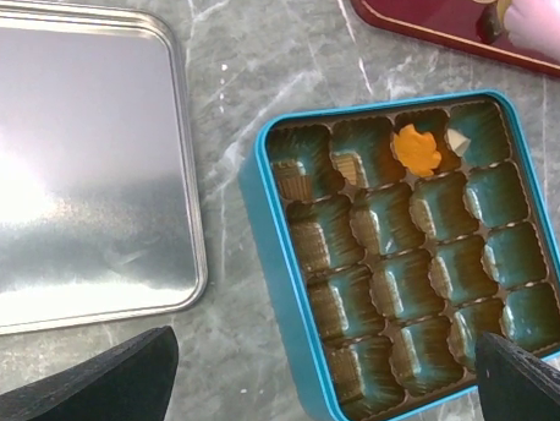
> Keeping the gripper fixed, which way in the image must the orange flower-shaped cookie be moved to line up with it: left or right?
left
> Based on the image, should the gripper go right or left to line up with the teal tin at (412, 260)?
right
